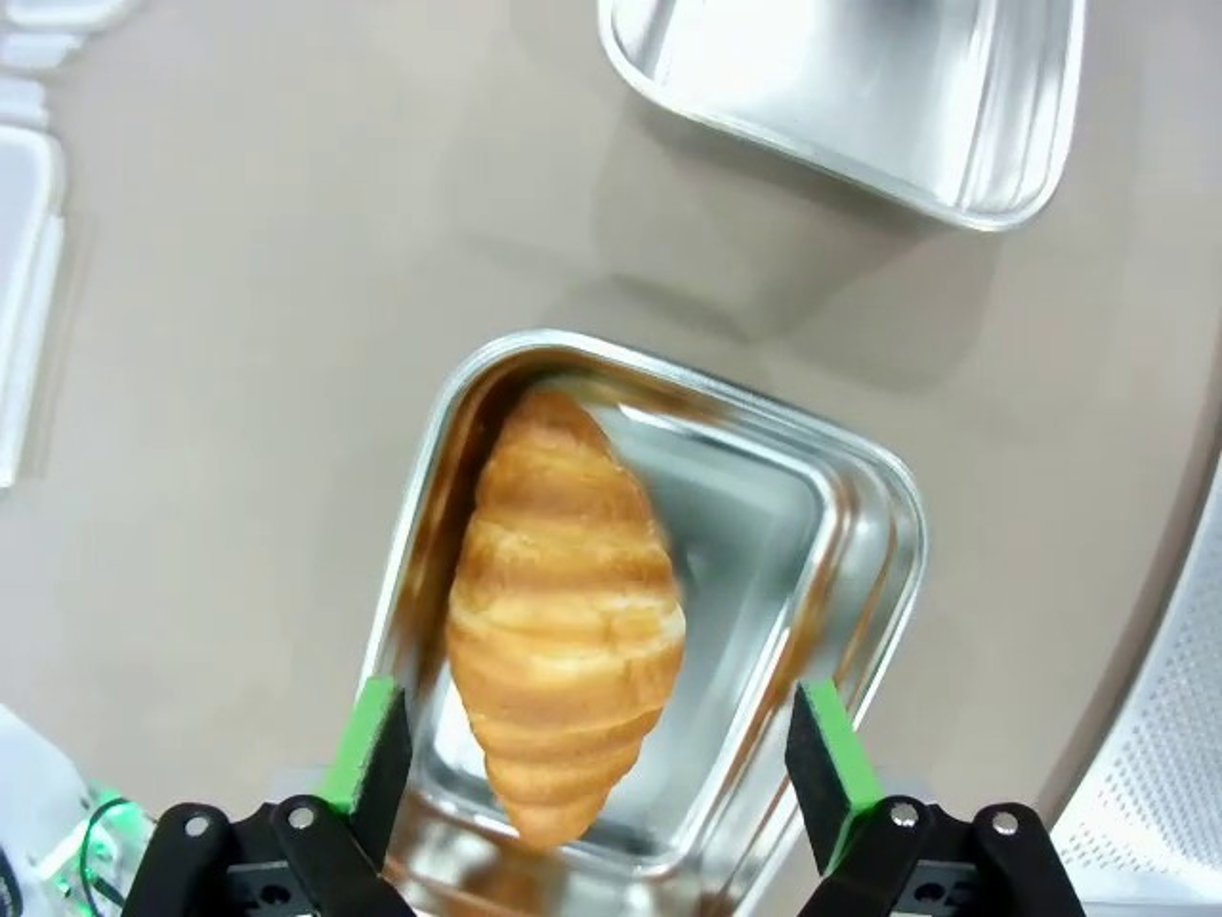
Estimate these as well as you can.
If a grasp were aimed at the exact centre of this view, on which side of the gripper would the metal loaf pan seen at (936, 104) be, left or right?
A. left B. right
B
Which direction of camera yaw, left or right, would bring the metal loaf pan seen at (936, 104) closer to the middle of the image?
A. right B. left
A
